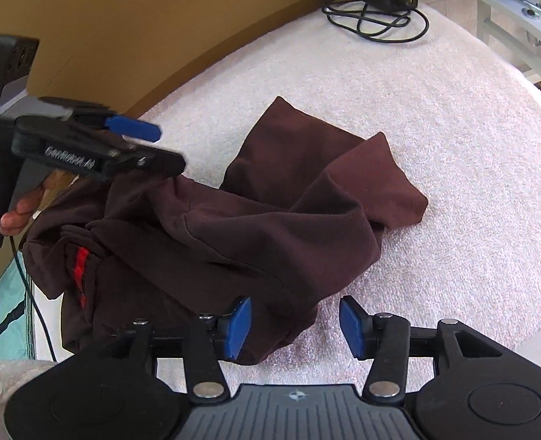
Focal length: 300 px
<question>How far is the surface at column 328, row 130 from where the picture was taken (inches)? Number only.</question>
<answer>9.6</answer>
<question>In this image, which is closer: the surface at column 512, row 26 or the maroon garment at column 248, row 228?</question>
<answer>maroon garment at column 248, row 228</answer>
<question>Estimate the distance from the camera to the white towel-covered table at column 468, row 163. Report lengths in inches. Number only.</question>
<answer>7.7</answer>
<question>Give the depth of the surface at column 176, row 114 relative to the camera. Report lengths in inches. Number only.</question>
<answer>15.5</answer>
<question>Under 20 inches from the camera, the surface at column 183, row 235? Write 1 for yes and 0 for no.</question>
<answer>1</answer>
<question>How far is the maroon garment at column 248, row 228 away from the white towel-covered table at column 468, row 163 (inches)? Number only.</question>
<answer>6.9</answer>
<question>What distance is the surface at column 278, row 75 from the camera at (inches)? Number only.</question>
<answer>12.9</answer>
